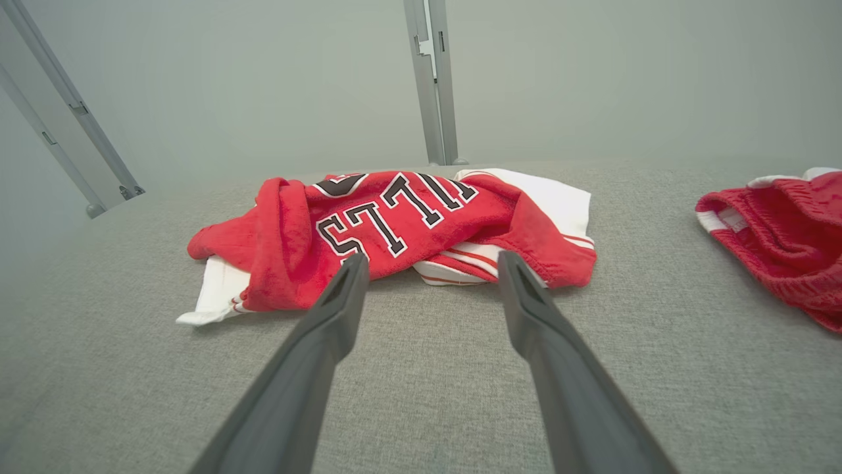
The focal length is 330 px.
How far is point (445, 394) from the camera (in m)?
0.18
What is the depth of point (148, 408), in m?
0.20
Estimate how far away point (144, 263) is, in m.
0.34
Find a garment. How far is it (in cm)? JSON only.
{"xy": [437, 222], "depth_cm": 23.2}
